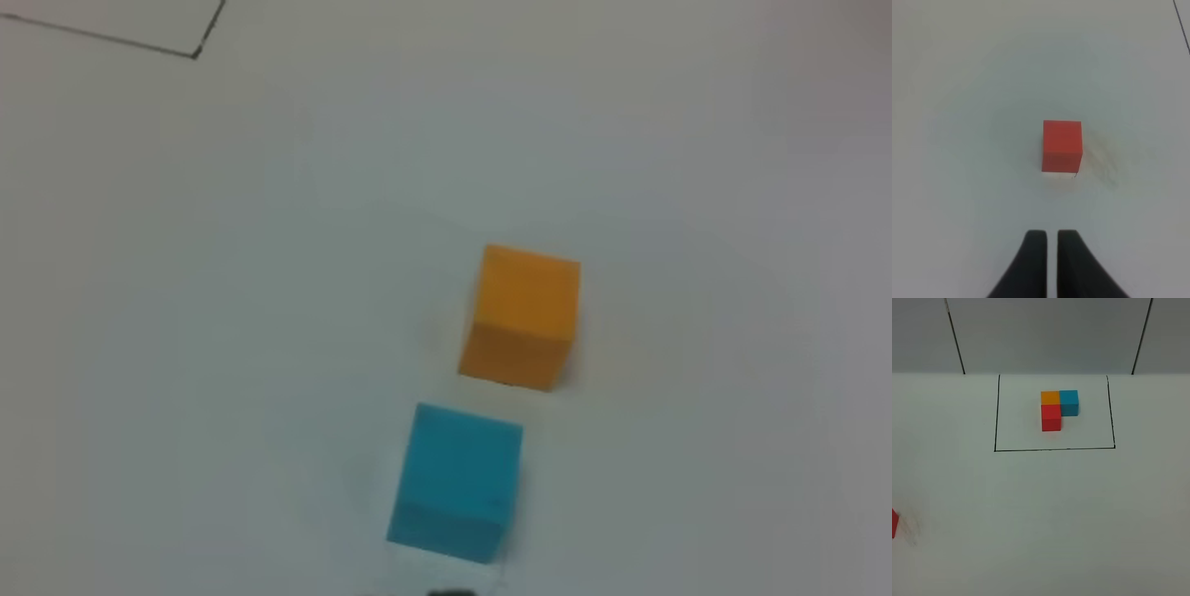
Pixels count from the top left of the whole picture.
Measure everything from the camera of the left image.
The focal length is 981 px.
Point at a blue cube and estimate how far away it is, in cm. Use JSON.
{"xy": [457, 483], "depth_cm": 34.7}
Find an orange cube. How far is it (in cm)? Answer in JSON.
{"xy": [523, 317], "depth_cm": 38.5}
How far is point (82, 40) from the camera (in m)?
0.512
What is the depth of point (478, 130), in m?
0.502
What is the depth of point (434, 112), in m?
0.506
